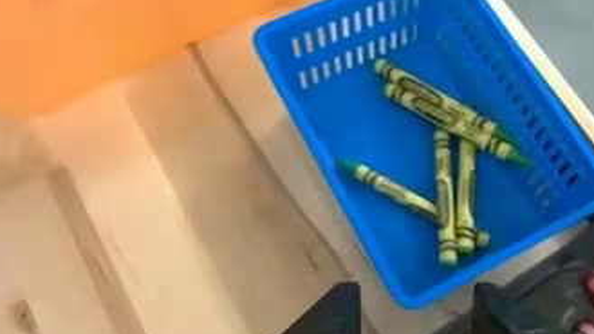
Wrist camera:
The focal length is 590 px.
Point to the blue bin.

x=419, y=148

